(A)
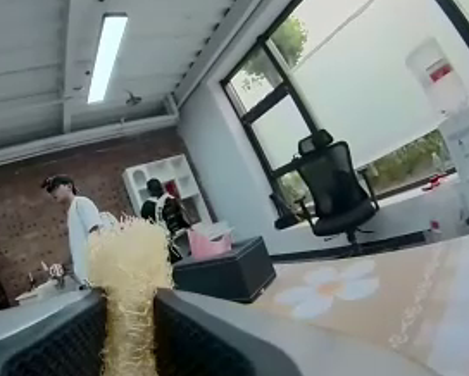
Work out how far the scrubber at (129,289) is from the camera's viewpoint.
Roughly 0.10 m.
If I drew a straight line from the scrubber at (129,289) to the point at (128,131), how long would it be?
Roughly 4.09 m.
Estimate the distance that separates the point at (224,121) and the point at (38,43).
Roughly 2.58 m.
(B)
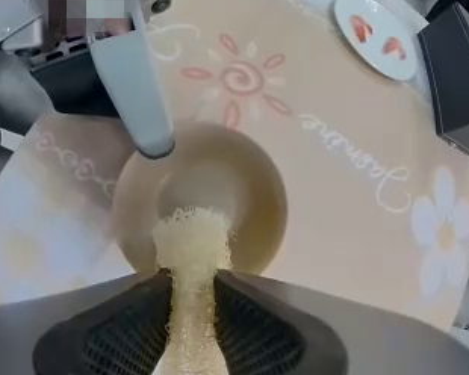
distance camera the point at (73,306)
Roughly 0.06 m.
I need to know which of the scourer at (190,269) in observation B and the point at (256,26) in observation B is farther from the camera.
The point at (256,26) in observation B.
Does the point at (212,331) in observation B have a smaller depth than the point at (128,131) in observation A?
Yes.
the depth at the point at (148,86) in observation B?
Roughly 0.11 m.
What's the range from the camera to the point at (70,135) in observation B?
Roughly 0.17 m.
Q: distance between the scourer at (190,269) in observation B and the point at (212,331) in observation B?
Roughly 0.03 m.
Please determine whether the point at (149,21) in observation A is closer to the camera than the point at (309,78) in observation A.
Yes.
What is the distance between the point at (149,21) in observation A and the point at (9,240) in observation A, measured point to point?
Roughly 3.25 m.
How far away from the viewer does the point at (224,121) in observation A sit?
Roughly 3.68 m.
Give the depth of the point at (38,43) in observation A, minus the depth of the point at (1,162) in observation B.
1.46 m.
